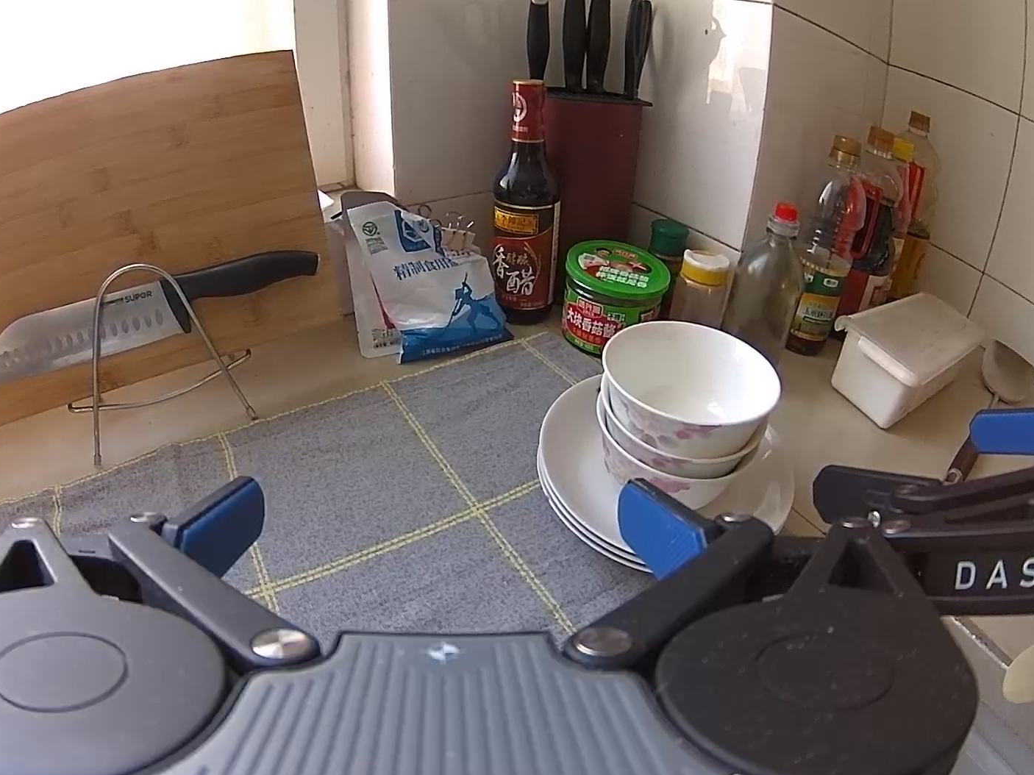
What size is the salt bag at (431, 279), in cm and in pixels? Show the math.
Actual size ≈ 13.6 cm
Edges: (407, 212), (458, 349)
Size in pixels = sqrt((458 - 407)^2 + (349 - 212)^2) = 146 px
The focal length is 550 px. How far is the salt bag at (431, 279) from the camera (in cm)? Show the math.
Distance from the camera = focal length * actual size / size in pixels = 550 * 13.6 / 146 = 51.2 cm
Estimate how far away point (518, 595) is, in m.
0.300
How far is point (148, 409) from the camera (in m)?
0.446
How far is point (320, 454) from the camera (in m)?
0.404
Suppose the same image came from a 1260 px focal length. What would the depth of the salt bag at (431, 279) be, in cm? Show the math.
Distance from the camera = focal length * actual size / size in pixels = 1260 * 13.6 / 146 = 117.4 cm
